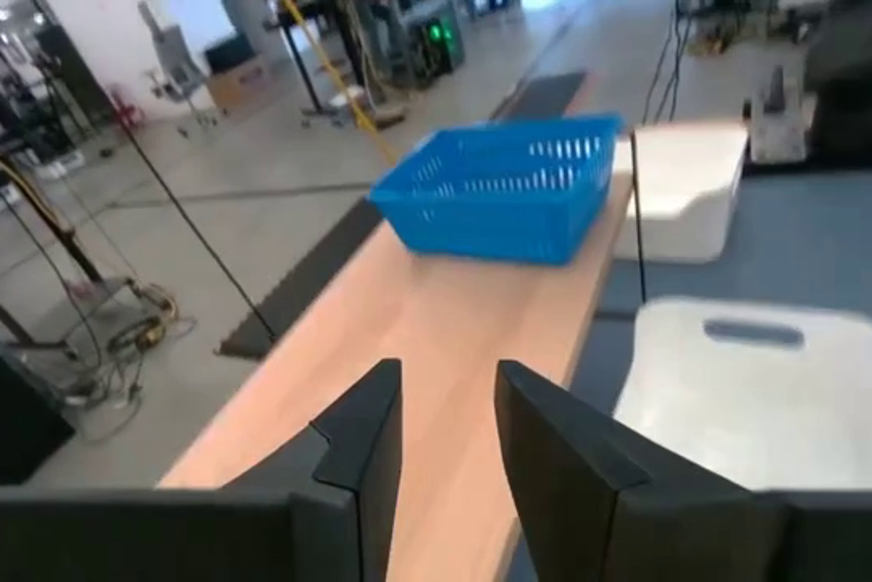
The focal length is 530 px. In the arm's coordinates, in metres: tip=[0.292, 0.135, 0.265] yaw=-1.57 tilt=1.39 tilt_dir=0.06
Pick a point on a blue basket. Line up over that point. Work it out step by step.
Blue basket: at (541, 177)
Going straight down, the gripper lands: below the picture
Error right in the picture ~ 0.077 m
Error up in the picture ~ 0.327 m
Picture right, in the arm's axes = (cos(yaw), sin(yaw)) = (cos(-1.57), sin(-1.57)) = (0.001, -1.000)
Picture up, in the arm's axes = (-sin(yaw), cos(yaw)) = (1.000, 0.001)
Move = error right * picture right + error up * picture up = 0.077 * (0.001, -1.000) + 0.327 * (1.000, 0.001) = (0.327, -0.077) m
Target = tip + move = (0.292, 0.135) + (0.327, -0.077) = (0.619, 0.058) m
Length of the move = sqrt(0.327**2 + (-0.077)**2) = 0.336 m
Already lined up (within 0.02 m)? 0.336 >= 0.02, so no
